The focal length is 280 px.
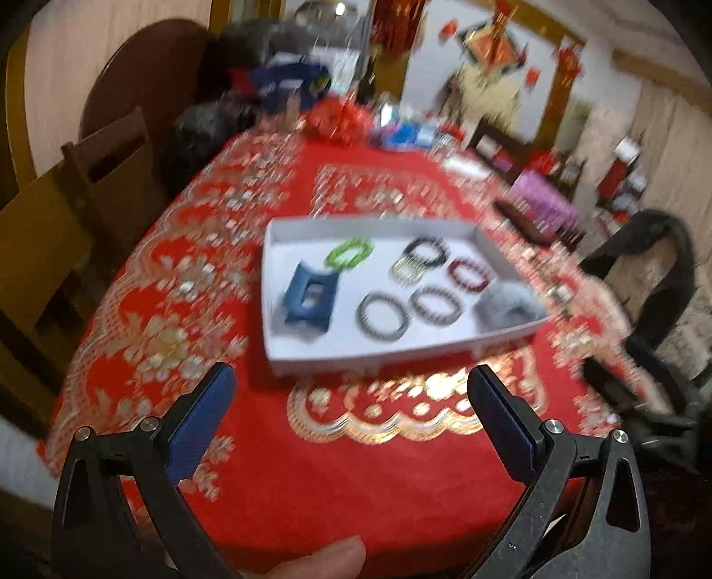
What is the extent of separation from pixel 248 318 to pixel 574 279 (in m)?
0.58

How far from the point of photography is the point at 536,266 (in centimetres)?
43.5

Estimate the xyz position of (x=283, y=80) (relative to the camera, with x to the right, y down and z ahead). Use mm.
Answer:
(-239, -706, 717)

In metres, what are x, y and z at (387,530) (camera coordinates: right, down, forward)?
(0.025, 0.182, 0.151)

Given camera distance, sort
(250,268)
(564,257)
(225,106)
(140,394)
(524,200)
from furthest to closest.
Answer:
(524,200) → (225,106) → (564,257) → (250,268) → (140,394)

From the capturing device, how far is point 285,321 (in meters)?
0.28

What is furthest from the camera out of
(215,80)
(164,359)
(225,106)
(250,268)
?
(215,80)

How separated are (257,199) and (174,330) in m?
0.29

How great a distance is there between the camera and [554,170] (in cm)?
251.2

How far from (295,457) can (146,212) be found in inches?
36.18

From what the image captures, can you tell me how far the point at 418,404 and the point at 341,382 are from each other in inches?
2.89

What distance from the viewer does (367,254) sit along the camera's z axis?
0.37 metres

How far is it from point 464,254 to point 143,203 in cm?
93.7

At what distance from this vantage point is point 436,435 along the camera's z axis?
21.3cm

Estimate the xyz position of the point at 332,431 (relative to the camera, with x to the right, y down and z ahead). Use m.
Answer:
(-0.019, 0.116, 0.206)

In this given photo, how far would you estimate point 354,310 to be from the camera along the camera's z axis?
30.0cm

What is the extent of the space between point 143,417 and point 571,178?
3900 mm

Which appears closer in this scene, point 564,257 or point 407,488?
point 407,488

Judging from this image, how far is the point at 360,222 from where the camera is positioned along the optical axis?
0.39 m

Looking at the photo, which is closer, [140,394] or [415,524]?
[415,524]

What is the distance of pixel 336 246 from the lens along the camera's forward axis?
37.6cm

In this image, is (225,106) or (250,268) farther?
(225,106)

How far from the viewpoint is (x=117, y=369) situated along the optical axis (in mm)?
197
